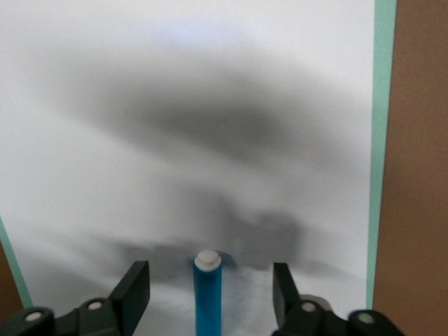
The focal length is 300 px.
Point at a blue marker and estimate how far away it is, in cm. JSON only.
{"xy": [208, 269], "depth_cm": 16.6}
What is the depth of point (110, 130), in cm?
15.6
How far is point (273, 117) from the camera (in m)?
0.153
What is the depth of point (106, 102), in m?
0.152
